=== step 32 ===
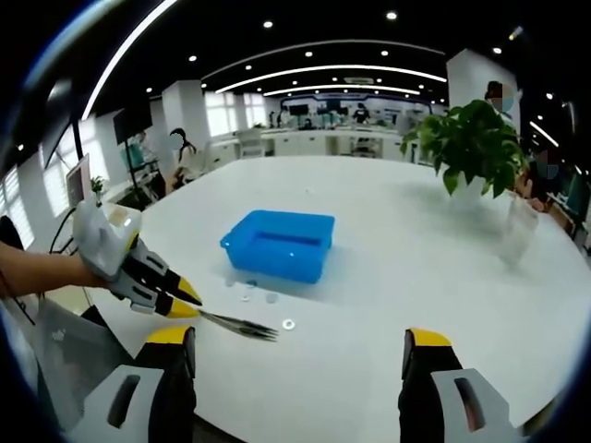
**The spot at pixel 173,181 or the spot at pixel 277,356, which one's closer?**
spot at pixel 277,356

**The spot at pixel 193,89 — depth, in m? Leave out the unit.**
2.890

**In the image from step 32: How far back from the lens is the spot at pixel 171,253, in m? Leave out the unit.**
0.376

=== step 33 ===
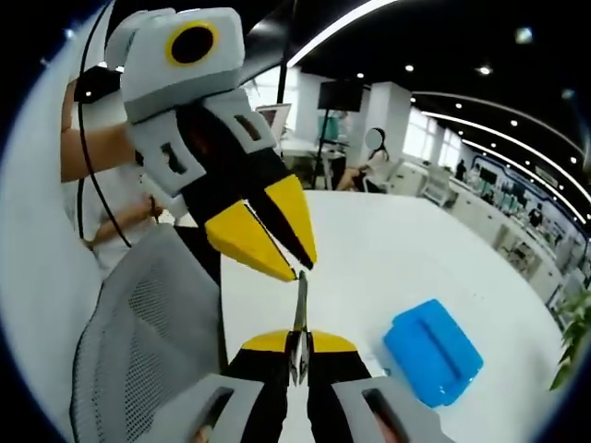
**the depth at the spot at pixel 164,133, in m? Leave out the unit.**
0.075

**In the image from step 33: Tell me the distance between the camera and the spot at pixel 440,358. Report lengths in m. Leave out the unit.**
0.216

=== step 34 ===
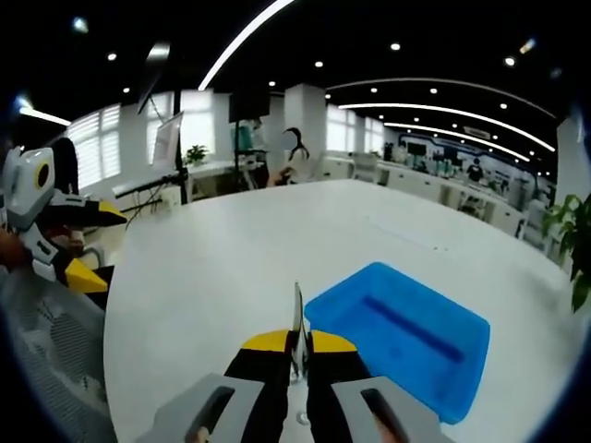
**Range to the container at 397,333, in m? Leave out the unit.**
0.179

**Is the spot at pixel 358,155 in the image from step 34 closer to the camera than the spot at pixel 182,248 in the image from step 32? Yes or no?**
No

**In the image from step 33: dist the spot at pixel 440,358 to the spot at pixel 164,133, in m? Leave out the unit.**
0.433

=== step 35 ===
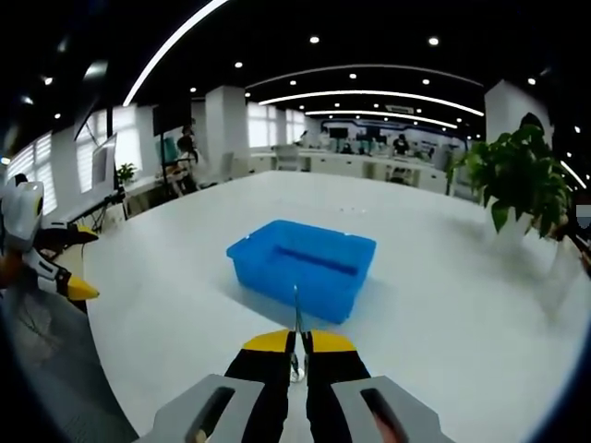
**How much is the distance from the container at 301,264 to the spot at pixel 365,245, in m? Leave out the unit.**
0.100

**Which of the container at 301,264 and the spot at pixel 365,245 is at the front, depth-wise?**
spot at pixel 365,245

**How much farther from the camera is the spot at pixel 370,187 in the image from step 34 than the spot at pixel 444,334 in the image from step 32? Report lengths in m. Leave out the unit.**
0.752

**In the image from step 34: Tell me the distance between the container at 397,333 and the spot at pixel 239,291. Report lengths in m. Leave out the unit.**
0.204

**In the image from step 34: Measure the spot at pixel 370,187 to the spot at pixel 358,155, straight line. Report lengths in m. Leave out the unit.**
2.148

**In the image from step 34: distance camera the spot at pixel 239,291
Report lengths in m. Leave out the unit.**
0.247

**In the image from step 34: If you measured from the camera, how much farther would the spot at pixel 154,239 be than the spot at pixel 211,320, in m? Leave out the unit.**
0.173

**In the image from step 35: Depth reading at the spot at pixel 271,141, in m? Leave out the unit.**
5.232

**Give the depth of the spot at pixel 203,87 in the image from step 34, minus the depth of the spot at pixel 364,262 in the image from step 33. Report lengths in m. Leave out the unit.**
2.502

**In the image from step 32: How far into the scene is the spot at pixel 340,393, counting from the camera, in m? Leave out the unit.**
0.148

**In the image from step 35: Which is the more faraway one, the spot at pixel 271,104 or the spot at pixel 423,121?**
spot at pixel 271,104

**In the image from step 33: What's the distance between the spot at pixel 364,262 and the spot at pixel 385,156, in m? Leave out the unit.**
2.003

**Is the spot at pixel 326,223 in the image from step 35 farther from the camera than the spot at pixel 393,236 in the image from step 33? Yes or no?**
No

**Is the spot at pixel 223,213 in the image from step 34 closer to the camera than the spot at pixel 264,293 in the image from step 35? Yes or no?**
No

